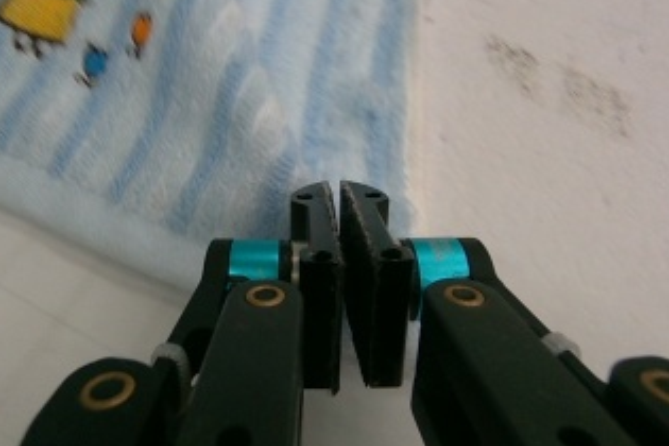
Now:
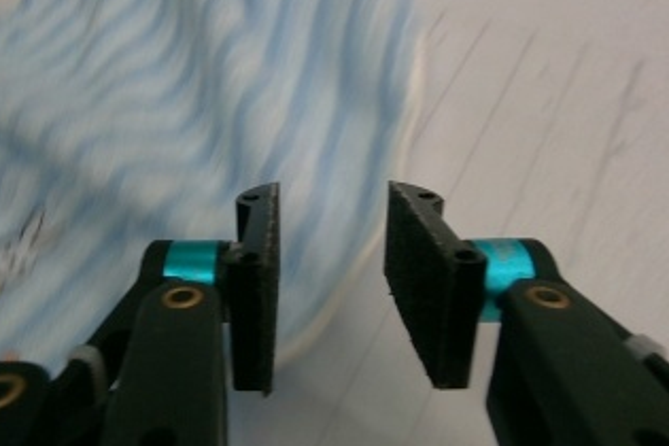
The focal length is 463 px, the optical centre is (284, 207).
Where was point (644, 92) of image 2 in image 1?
[436, 8]
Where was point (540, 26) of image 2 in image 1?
out of view
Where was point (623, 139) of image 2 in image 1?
[410, 49]
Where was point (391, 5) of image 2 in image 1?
out of view
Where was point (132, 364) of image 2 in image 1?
on the gripper
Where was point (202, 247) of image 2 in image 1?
on the gripper
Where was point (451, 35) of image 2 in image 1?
out of view
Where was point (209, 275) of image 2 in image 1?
on the gripper
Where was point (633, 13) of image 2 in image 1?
out of view
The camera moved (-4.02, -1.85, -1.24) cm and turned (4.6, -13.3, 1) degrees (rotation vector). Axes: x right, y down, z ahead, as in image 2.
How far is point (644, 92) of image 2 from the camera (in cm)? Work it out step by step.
In image 1: (436, 8)
Lens distortion: small
Without the rotation = (436, 8) rotated by (-4.6, 13.3, -1) degrees = (556, 28)
Parallax in x = 556 - 644 = -88 px
Pixels from centre = 556 - 284 = 272 px
Depth = (focal length * move right - pixels from centre * move ahead) / parallax = (463 * (-4.02) - 272 * (-1.24)) / (-88) = (-1861.26 - (-337.28)) / (-88) = -1523.98 / (-88) = 17.3 cm
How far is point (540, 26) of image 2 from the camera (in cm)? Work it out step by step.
In image 1: out of view, so can't triangulate
Depth ≈ 19.4 cm
